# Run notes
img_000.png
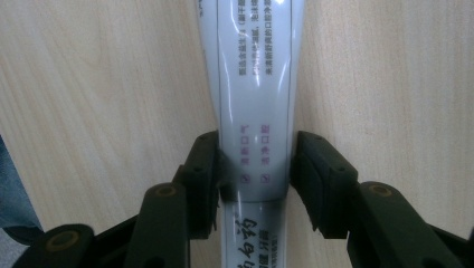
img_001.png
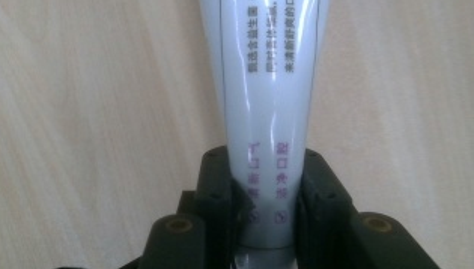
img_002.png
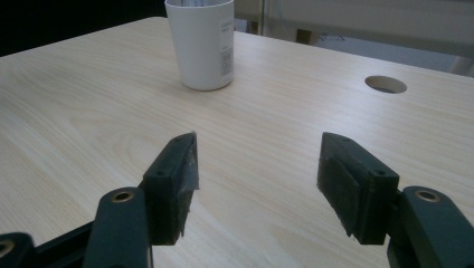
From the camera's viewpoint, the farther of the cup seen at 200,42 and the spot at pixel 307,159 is the cup seen at 200,42.
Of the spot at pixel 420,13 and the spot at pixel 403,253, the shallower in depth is the spot at pixel 403,253.
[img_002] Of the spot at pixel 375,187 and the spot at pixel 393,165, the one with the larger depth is the spot at pixel 393,165.
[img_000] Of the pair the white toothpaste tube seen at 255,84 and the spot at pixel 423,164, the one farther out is the spot at pixel 423,164.
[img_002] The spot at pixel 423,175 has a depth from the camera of 7 inches.
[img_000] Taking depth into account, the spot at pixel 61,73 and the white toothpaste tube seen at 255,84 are 4 inches apart.
